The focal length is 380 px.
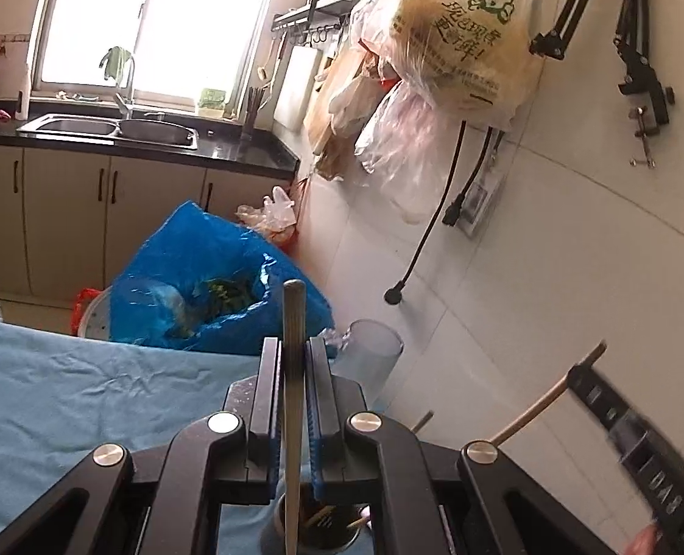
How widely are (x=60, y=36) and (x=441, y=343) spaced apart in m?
2.122

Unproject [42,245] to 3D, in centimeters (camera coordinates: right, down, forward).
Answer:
(-119.8, -11.0, 115.1)

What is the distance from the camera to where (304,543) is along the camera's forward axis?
0.281 meters

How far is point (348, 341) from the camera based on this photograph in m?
0.493

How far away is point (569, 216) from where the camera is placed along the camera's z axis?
1.434ft

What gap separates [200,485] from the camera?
0.199ft

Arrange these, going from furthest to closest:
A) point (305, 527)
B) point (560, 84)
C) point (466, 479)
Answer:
point (560, 84)
point (305, 527)
point (466, 479)

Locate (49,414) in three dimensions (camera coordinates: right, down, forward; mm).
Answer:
(-358, 183, 342)

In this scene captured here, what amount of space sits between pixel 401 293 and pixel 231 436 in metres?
0.705

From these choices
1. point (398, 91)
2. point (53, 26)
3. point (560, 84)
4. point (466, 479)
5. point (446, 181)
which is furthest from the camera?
point (53, 26)

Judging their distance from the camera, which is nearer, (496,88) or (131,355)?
(496,88)

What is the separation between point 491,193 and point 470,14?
0.914ft

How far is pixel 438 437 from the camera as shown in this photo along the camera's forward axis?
61.9cm

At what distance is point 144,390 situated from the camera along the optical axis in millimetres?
450

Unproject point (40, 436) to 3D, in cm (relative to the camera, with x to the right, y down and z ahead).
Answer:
(-35.1, 20.3, 31.1)

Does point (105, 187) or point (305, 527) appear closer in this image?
point (305, 527)

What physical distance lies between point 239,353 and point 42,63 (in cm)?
188.3

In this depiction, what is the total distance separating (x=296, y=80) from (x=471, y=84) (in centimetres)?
118.9

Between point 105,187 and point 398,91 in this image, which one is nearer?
point 398,91

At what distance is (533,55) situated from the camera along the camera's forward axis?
0.415m

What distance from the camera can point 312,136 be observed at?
100.7cm

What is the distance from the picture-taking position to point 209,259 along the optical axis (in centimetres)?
77.0

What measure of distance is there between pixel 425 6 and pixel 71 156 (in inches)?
49.74
